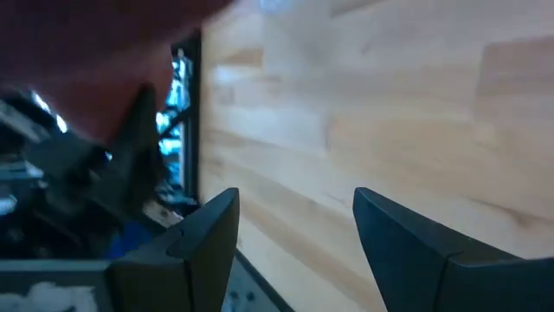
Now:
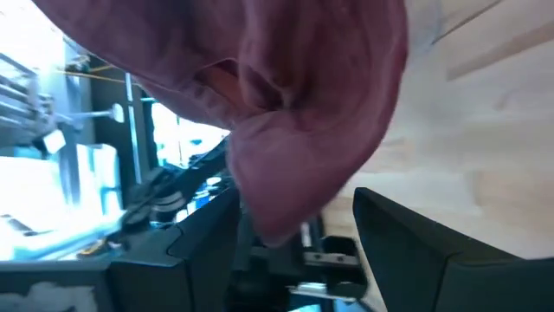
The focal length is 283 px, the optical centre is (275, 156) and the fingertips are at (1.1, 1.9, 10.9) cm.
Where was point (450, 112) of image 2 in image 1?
[325, 50]
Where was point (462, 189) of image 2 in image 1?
[316, 132]
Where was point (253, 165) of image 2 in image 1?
out of view
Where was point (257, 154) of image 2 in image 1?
out of view
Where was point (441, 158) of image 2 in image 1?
[305, 99]
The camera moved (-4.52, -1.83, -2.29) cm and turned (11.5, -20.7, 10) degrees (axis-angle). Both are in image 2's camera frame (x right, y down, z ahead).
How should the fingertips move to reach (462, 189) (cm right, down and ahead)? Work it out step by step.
Same point in image 1: (316, 132)
Lens distortion: small, but there's too little parallax to triangulate reliably
Depth by eye ≈ 27.5 cm
Right of the camera ≈ 18.4 cm
Down from the camera ≈ 3.2 cm
From the fingertips = (right, down, depth) − fingertips = (18.4, 3.2, 27.5) − (1.1, 1.9, 10.9) = (17.3, 1.3, 16.6) cm
Between the fingers? no
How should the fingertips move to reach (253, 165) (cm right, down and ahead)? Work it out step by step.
Same point in image 1: out of view, so can't triangulate
Depth by eye ≈ 9.8 cm
Right of the camera = (x − centre x) × depth / focal length = (253 − 275) × 9.8 / 283 = -0.8 cm
Down from the camera = (y − centre y) × depth / focal length = (165 − 156) × 9.8 / 283 = 0.3 cm
From the fingertips = (right, down, depth) − fingertips = (-0.8, 0.3, 9.8) − (1.1, 1.9, 10.9) = (-1.9, -1.6, -1.1) cm
Between the fingers? no
